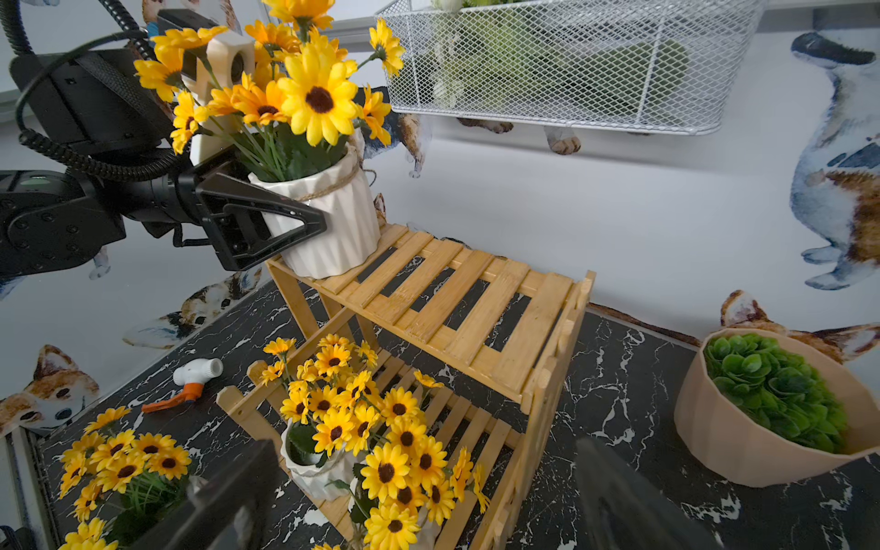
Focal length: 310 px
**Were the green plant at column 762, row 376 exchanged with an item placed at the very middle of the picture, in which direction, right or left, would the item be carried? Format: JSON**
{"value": "right"}

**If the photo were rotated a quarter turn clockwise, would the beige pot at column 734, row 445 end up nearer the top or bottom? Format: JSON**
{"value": "bottom"}

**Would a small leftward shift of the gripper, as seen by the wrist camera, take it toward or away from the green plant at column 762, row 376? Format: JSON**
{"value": "away from"}

